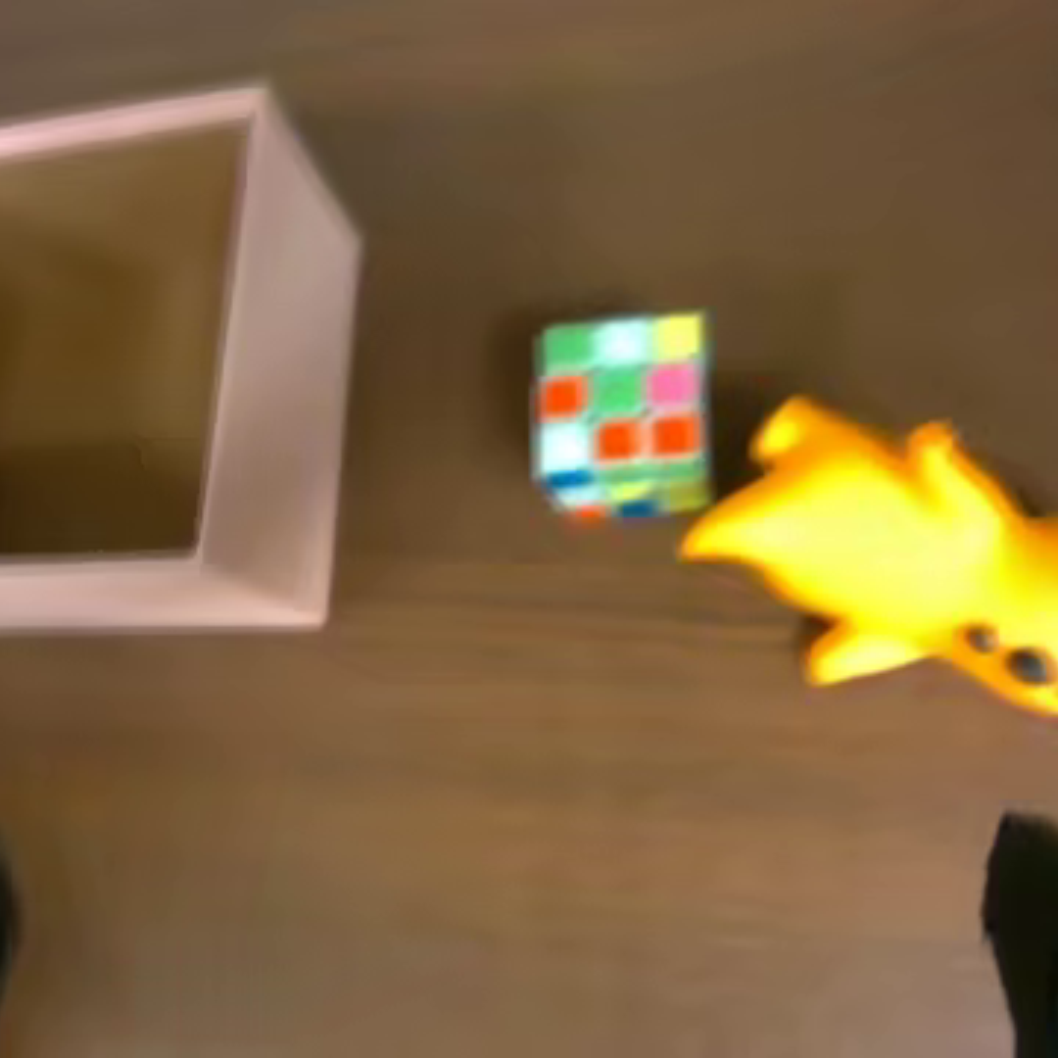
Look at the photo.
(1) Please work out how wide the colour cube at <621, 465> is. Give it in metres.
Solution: approximately 0.059 metres
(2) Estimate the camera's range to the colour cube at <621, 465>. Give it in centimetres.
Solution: approximately 33.2 centimetres
